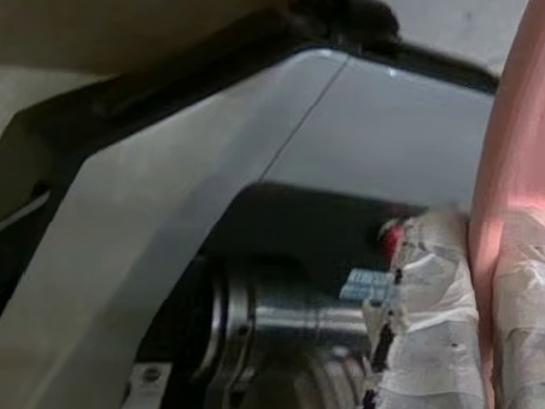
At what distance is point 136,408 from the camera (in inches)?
23.67

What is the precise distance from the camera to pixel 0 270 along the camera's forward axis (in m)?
0.497

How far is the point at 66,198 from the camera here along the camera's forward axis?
0.481m

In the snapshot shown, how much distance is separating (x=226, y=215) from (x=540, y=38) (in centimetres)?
39.2

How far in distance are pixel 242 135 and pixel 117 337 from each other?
157 mm

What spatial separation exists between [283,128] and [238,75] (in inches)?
1.63

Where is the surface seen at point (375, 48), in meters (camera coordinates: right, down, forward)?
(0.066, -0.096, 0.495)

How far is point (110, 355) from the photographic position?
52.9cm

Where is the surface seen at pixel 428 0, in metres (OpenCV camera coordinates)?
(0.149, -0.192, 0.744)

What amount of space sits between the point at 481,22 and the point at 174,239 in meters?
0.435

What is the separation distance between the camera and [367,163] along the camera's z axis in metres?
0.510

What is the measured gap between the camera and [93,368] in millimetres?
528

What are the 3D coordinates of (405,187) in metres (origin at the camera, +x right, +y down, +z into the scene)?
(0.092, -0.011, 0.530)

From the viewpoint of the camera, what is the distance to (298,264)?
21.39 inches

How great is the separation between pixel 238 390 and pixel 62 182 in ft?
0.748

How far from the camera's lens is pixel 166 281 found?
50.9cm

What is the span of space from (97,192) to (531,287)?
397 millimetres

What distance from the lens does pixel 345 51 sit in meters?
0.471
